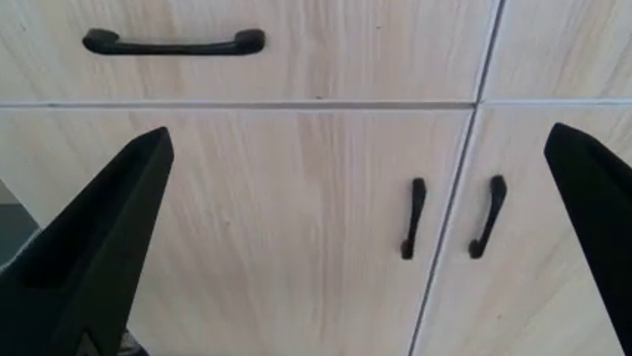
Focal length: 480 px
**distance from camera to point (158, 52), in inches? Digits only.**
14.0

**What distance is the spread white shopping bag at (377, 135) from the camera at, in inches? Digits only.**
No spread white shopping bag visible.

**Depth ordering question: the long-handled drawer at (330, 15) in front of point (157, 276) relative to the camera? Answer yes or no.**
Yes.

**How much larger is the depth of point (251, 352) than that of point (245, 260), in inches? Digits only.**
12.8

